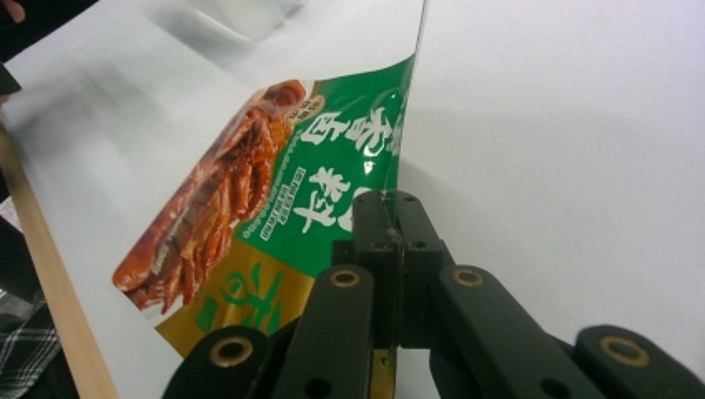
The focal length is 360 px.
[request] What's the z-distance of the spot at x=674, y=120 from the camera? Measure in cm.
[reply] ~18 centimetres
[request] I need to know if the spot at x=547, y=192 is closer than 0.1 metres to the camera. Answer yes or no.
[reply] No
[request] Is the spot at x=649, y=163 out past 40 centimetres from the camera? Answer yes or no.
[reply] No
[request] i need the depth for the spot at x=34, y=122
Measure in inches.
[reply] ~13 inches
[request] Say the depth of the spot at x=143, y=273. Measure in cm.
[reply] ~21 centimetres
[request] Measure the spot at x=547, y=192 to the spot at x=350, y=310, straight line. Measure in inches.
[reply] ~6 inches
